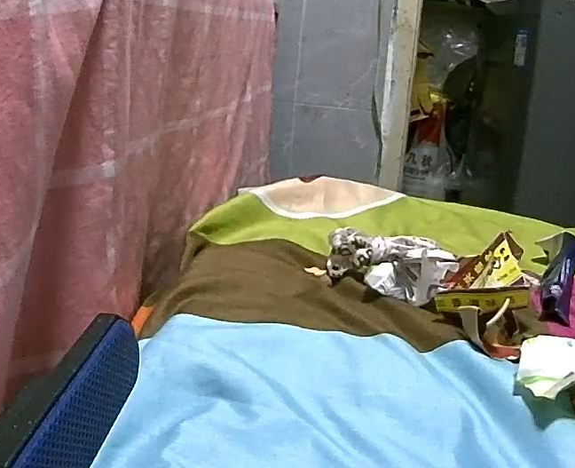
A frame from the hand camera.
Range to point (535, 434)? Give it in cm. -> 24.1 cm
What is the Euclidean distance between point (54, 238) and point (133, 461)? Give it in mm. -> 133 mm
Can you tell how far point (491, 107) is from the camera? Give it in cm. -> 152.2 cm
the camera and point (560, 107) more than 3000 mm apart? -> no
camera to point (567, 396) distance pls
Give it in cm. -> 26.0 cm
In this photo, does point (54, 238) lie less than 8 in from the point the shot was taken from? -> no
